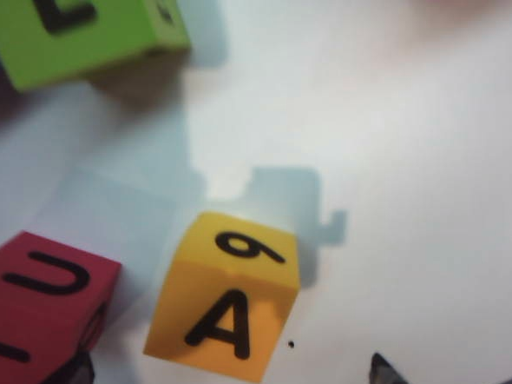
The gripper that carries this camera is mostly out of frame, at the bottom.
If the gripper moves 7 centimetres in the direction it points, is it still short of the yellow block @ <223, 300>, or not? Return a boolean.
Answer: False
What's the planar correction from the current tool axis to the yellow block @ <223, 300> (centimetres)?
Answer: 0.8 left, 2.5 down
